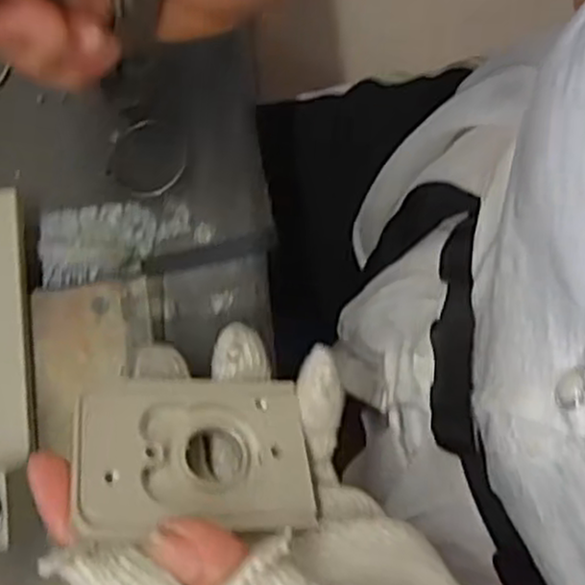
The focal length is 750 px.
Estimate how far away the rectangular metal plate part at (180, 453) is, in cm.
24.8
